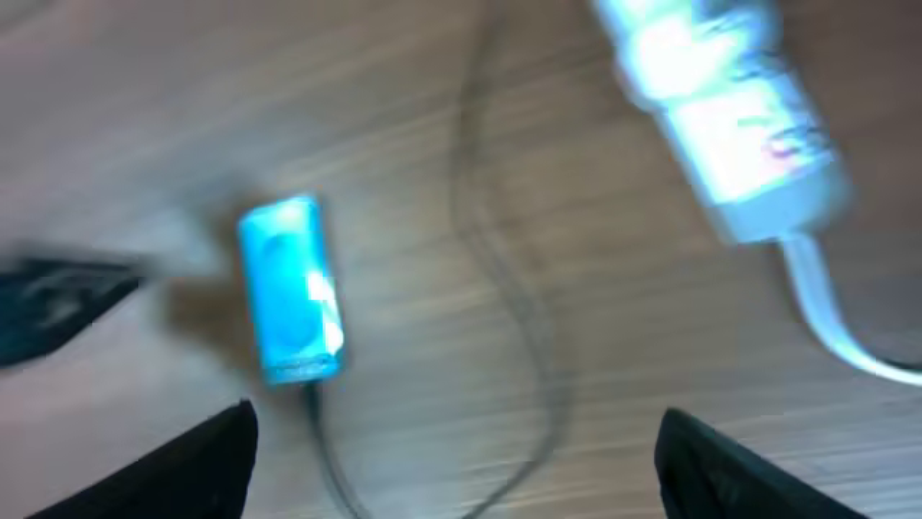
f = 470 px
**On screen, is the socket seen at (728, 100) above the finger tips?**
yes

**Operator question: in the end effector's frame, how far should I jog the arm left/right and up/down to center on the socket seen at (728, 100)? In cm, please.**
right 17 and up 4

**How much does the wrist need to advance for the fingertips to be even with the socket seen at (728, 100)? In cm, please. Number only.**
23

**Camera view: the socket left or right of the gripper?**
right

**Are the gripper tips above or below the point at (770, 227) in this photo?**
below

